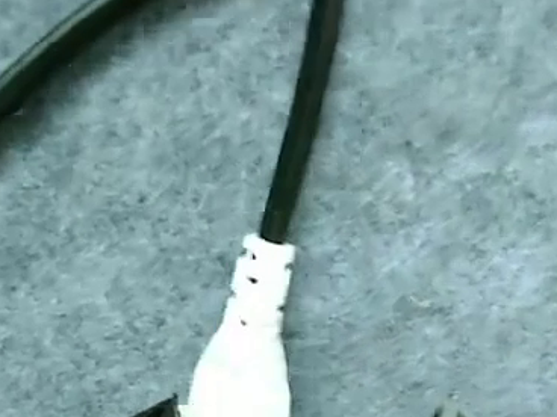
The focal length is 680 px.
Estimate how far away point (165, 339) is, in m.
0.121
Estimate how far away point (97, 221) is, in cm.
11.1
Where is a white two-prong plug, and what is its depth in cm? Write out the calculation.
Location: (235, 413)
Edges: (189, 389), (287, 388)
Size in pixels = √((287 − 189)² + (389 − 388)²) = 98 px
True size ≈ 1.7 cm
Depth = focal length × true size ÷ size in pixels = 680 × 1.7 ÷ 98 = 11.8 cm
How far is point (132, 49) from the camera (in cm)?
10.1
